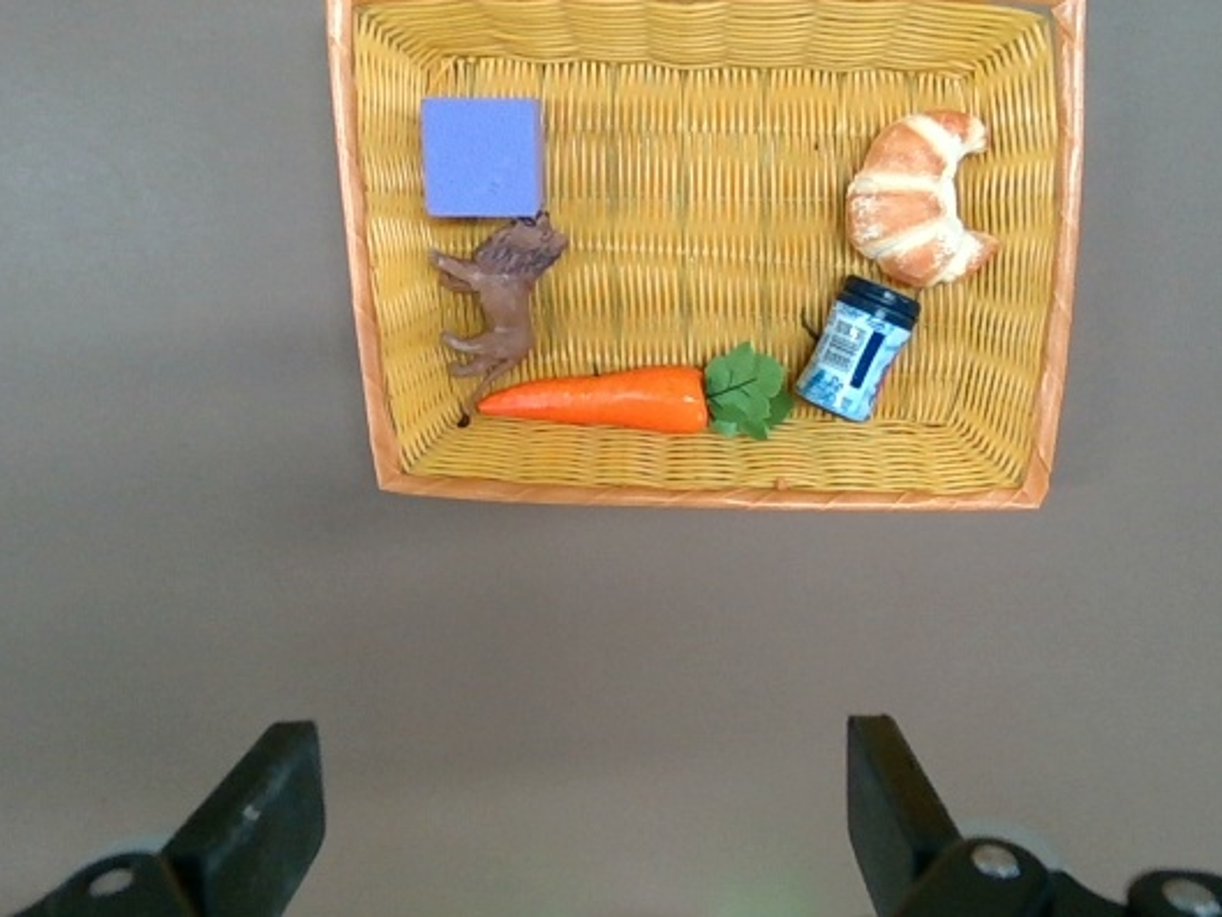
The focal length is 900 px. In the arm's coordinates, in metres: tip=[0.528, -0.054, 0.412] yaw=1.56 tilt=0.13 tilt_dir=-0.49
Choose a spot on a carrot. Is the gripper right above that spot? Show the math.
Carrot: at (659, 400)
Going straight down, the gripper lands at: (662, 351)
Gap right in the picture ≈ -0.002 m
Gap up in the picture ≈ -0.025 m
Picture right, in the arm's axes = (cos(yaw), sin(yaw)) = (cos(1.56), sin(1.56)) = (0.011, 1.000)
Picture up, in the arm's axes = (-sin(yaw), cos(yaw)) = (-1.000, 0.011)
Move = gap right · picture right + gap up · picture up = -0.002 · (0.011, 1.000) + (-0.025) · (-1.000, 0.011) = (0.025, -0.002) m
Goal = tip + move = (0.528, -0.054) + (0.025, -0.002) = (0.553, -0.056) m
Length of the move = √(0.025² + (-0.002)²) = 0.025 m
Lined up (within 0.02 m)? 0.025 ≥ 0.02, so no
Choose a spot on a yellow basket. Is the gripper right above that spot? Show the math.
Yellow basket: at (717, 107)
Going straight down, the gripper lands at: (662, 351)
Gap right in the picture ≈ 0.032 m
Gap up in the picture ≈ 0.144 m
Picture right, in the arm's axes = (cos(yaw), sin(yaw)) = (cos(1.56), sin(1.56)) = (0.011, 1.000)
Picture up, in the arm's axes = (-sin(yaw), cos(yaw)) = (-1.000, 0.011)
Move = gap right · picture right + gap up · picture up = 0.032 · (0.011, 1.000) + 0.144 · (-1.000, 0.011) = (-0.144, 0.034) m
Goal = tip + move = (0.528, -0.054) + (-0.144, 0.034) = (0.384, -0.020) m
Length of the move = √((-0.144)² + 0.034²) = 0.148 m
Lined up (within 0.02 m)? 0.148 ≥ 0.02, so no
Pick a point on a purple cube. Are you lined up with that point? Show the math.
Purple cube: at (481, 142)
Going straight down, the gripper lands at: (662, 351)
Gap right in the picture ≈ -0.092 m
Gap up in the picture ≈ 0.123 m
Picture right, in the arm's axes = (cos(yaw), sin(yaw)) = (cos(1.56), sin(1.56)) = (0.011, 1.000)
Picture up, in the arm's axes = (-sin(yaw), cos(yaw)) = (-1.000, 0.011)
Move = gap right · picture right + gap up · picture up = -0.092 · (0.011, 1.000) + 0.123 · (-1.000, 0.011) = (-0.124, -0.091) m
Goal = tip + move = (0.528, -0.054) + (-0.124, -0.091) = (0.404, -0.145) m
Length of the move = √((-0.124)² + (-0.091)²) = 0.154 m
Lined up (within 0.02 m)? 0.154 ≥ 0.02, so no
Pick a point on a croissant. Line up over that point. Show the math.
Croissant: at (906, 227)
Going straight down, the gripper lands at: (662, 351)
Gap right in the picture ≈ 0.136 m
Gap up in the picture ≈ 0.076 m
Picture right, in the arm's axes = (cos(yaw), sin(yaw)) = (cos(1.56), sin(1.56)) = (0.011, 1.000)
Picture up, in the arm's axes = (-sin(yaw), cos(yaw)) = (-1.000, 0.011)
Move = gap right · picture right + gap up · picture up = 0.136 · (0.011, 1.000) + 0.076 · (-1.000, 0.011) = (-0.075, 0.137) m
Goal = tip + move = (0.528, -0.054) + (-0.075, 0.137) = (0.453, 0.083) m
Length of the move = √((-0.075)² + 0.137²) = 0.156 m
Lined up already (within 0.02 m)? 0.156 ≥ 0.02, so no
